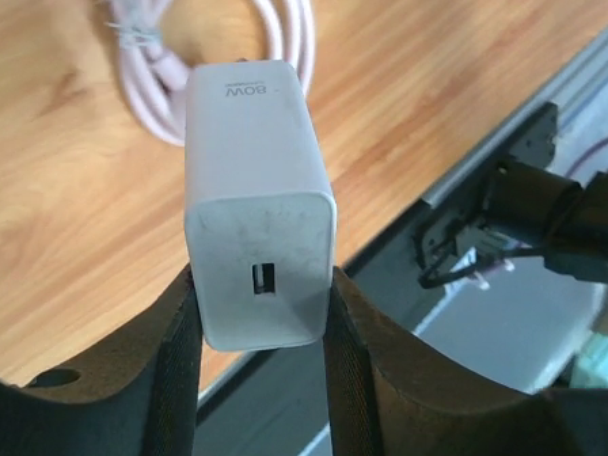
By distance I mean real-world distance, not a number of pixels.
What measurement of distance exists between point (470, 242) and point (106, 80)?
0.348 m

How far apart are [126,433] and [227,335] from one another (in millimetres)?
62

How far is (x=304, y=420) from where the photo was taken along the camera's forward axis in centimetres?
41.8

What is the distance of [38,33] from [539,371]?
827mm

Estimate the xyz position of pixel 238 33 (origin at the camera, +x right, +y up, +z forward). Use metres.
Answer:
(-0.031, 0.093, 0.247)

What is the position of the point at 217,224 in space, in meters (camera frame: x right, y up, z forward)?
(-0.018, 0.001, 0.108)

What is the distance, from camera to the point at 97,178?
227 mm

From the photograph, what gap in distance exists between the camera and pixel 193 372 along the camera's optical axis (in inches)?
4.52

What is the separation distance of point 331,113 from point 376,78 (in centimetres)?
4.0

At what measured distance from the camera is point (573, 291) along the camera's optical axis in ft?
2.559

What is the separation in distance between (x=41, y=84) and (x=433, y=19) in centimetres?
24.8

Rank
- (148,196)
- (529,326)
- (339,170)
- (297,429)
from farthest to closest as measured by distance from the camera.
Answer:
(529,326) → (297,429) → (339,170) → (148,196)

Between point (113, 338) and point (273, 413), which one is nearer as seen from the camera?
point (113, 338)

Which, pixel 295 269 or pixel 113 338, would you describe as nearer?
pixel 113 338

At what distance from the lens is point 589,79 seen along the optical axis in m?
0.538

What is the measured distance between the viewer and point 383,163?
1.195 feet

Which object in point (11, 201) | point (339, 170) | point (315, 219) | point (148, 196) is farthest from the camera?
point (339, 170)

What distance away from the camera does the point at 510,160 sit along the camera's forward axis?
1.498 ft

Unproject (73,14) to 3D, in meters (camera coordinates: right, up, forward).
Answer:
(-0.088, 0.082, 0.193)

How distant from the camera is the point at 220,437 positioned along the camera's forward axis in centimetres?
35.8

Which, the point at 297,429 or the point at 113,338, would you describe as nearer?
the point at 113,338

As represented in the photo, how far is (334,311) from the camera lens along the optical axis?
11.9 cm

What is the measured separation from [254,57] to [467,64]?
19.6 centimetres
